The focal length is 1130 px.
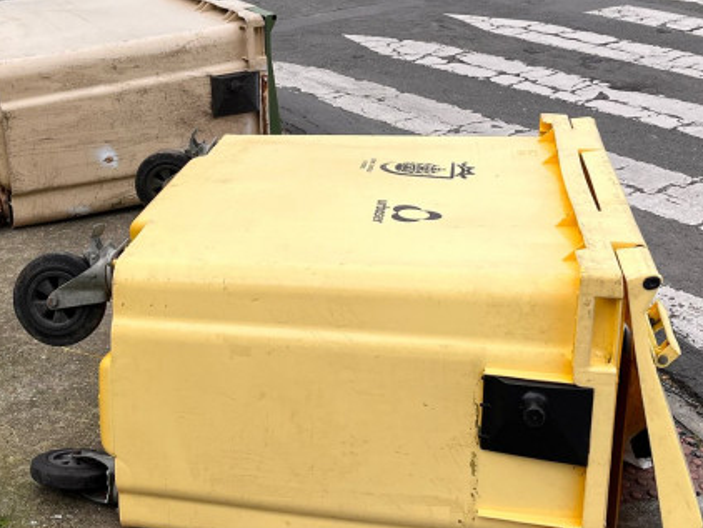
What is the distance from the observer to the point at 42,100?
4.61 meters

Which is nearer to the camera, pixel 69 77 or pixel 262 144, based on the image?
pixel 262 144

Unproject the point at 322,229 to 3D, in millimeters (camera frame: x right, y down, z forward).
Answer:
(-76, -91, 2911)

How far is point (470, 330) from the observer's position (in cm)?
260

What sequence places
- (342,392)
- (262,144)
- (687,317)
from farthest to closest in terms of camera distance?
1. (687,317)
2. (262,144)
3. (342,392)

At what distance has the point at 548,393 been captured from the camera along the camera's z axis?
8.43ft

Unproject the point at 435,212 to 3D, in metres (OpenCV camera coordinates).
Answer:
(0.22, -0.14, 3.03)

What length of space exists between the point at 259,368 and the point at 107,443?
18.9 inches

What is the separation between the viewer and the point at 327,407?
107 inches

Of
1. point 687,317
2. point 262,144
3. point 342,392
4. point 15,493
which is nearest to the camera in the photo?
point 342,392

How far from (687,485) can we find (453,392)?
59 cm

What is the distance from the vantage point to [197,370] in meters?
2.76

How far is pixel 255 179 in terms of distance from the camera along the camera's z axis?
11.2ft

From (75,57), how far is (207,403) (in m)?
2.35

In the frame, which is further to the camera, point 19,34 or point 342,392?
point 19,34

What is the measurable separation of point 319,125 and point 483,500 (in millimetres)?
4291

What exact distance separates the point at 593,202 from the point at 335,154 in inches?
37.2

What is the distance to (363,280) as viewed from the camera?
2.64 meters

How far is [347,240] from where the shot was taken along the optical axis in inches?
111

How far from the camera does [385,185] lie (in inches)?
129

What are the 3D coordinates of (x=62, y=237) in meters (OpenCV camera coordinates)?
(-1.25, -0.12, 4.86)

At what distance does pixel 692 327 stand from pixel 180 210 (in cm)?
227

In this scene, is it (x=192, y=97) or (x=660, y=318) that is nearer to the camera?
(x=660, y=318)
